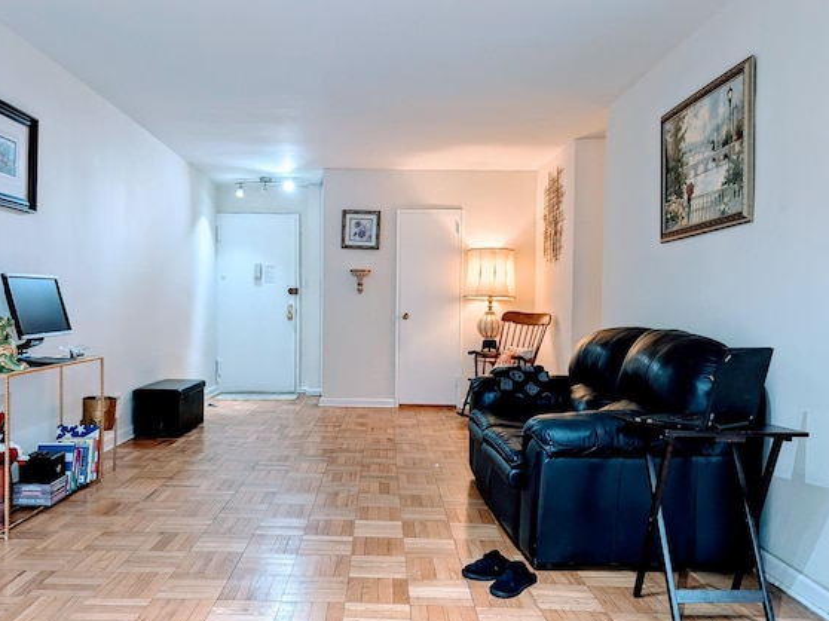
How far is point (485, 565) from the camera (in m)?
2.314
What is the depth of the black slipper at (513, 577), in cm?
220.5
